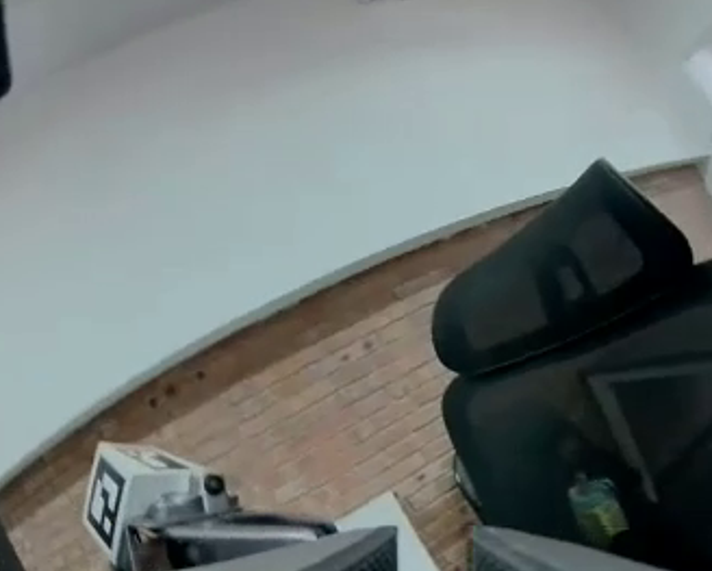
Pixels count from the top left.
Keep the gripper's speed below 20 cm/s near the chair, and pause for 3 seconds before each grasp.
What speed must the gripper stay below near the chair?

The gripper must stay below 20 cm/s.

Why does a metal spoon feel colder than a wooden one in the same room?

Metal conducts heat away from your hand faster than wood does.

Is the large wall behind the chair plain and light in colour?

Yes, it is.

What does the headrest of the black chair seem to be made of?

It seems to be made of mesh fabric in a dark frame.

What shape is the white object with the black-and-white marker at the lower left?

It is shaped like a box or cube.

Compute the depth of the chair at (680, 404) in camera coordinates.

The distance from the camera to the chair at (680, 404) comes out to 7.8in.

